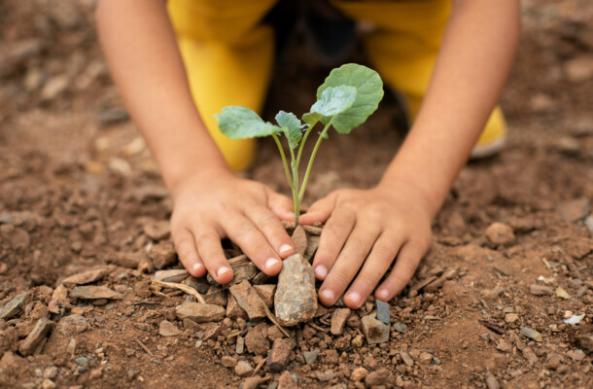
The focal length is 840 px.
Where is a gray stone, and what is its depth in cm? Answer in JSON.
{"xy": [296, 292], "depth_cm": 73.3}
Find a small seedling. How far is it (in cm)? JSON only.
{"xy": [328, 110], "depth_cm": 68.2}
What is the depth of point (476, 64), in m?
0.901
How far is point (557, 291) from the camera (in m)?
0.796
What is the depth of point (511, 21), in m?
0.923
